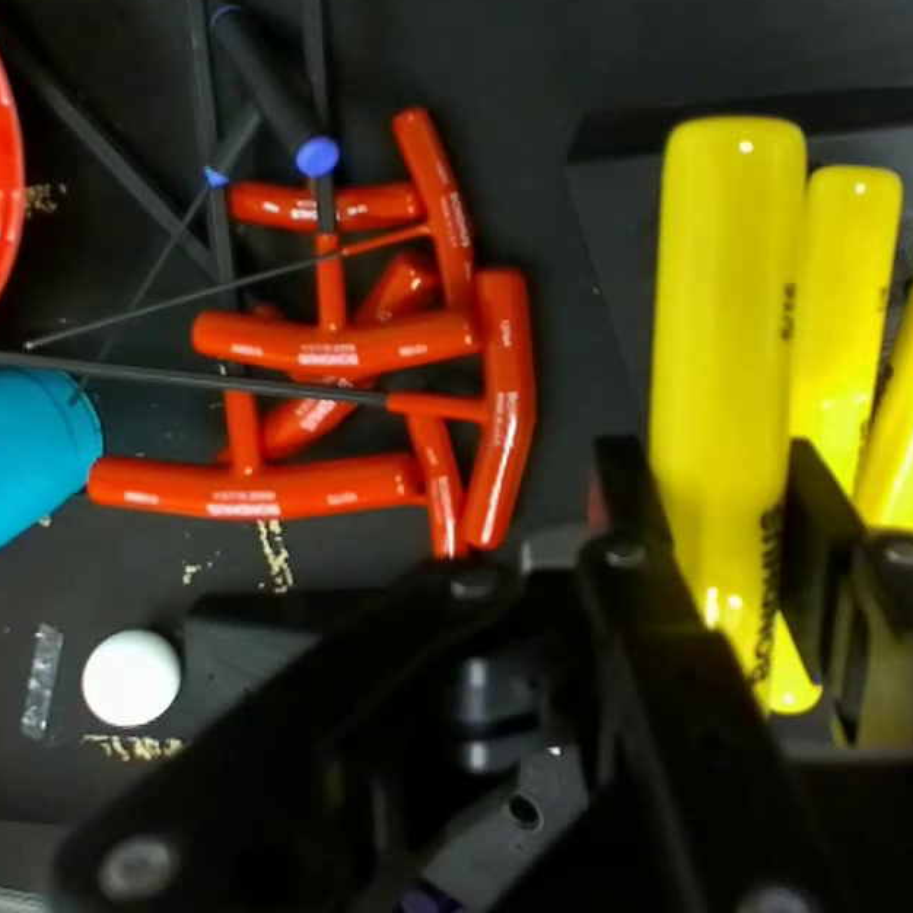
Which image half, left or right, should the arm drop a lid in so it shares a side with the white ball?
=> left
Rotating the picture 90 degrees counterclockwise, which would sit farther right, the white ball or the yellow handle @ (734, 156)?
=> the white ball
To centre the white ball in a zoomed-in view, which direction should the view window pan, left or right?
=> left
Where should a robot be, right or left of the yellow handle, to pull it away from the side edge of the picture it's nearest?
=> left
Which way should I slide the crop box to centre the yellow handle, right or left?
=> right
